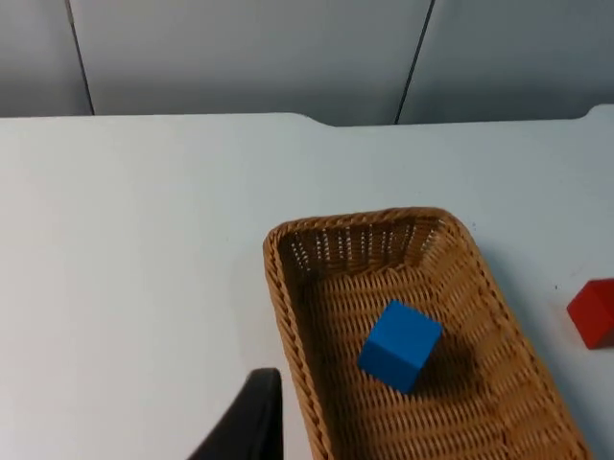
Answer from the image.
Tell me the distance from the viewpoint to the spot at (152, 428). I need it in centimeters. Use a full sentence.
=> The distance between the lens and the spot at (152, 428) is 48.6 cm.
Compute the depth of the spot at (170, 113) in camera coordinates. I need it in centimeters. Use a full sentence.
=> From the lens, the spot at (170, 113) is about 78.6 cm away.
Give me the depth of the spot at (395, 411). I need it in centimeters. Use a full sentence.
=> Seen from the camera, the spot at (395, 411) lies at a depth of 50.4 cm.
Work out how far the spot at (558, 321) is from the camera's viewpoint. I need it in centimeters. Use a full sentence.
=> From the viewpoint of this photo, the spot at (558, 321) is 59.2 cm away.
